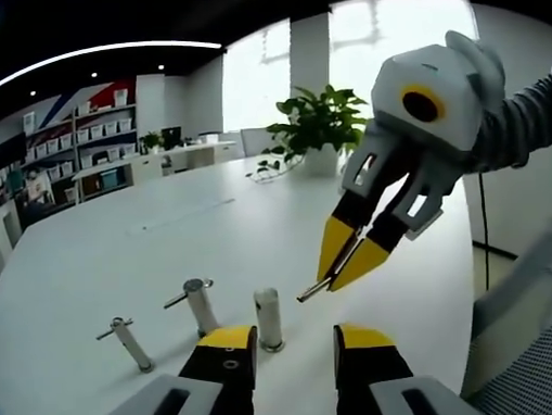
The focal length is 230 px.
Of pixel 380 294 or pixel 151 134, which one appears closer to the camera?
pixel 380 294

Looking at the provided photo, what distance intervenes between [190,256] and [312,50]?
121.56 inches

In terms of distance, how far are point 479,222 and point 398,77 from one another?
2457mm

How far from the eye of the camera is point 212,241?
1.305ft

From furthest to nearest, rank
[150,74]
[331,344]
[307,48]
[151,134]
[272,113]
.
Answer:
[150,74]
[272,113]
[151,134]
[307,48]
[331,344]

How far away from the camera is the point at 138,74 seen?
414.7 cm

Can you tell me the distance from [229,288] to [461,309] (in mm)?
301

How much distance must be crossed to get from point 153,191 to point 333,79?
2.565 meters

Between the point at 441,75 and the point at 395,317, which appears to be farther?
the point at 395,317

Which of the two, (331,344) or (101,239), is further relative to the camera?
(101,239)

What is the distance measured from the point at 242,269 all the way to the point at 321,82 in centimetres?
286.3

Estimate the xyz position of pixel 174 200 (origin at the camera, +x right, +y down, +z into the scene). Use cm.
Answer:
(-30.9, -2.5, 64.9)

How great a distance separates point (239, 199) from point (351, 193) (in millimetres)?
492

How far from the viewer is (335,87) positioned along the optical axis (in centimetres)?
252.0

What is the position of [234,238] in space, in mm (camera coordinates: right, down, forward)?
(-74, 55, 405)

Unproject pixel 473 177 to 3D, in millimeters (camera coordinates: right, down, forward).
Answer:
(1891, -340, 1603)

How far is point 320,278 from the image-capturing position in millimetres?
155

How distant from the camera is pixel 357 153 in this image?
0.160m

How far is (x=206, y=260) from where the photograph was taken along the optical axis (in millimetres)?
338

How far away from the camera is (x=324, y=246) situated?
0.157 meters

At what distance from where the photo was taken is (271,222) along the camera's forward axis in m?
0.468

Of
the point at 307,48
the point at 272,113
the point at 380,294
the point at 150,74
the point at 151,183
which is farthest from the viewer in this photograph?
the point at 150,74

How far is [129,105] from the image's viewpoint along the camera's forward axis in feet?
12.998
